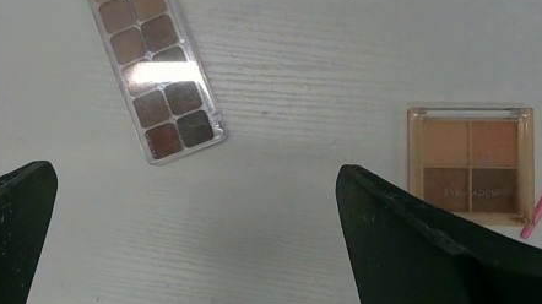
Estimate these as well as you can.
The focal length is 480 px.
Query: Reading the image from left to right, which do you come to first, the square tan palette at [470, 153] or the long eyeshadow palette at [153, 60]?
Result: the long eyeshadow palette
Query: Would a block dropped immediately to the image-right of the long eyeshadow palette at [153, 60] crowd the space between the long eyeshadow palette at [153, 60] and the square tan palette at [470, 153]?
Result: yes
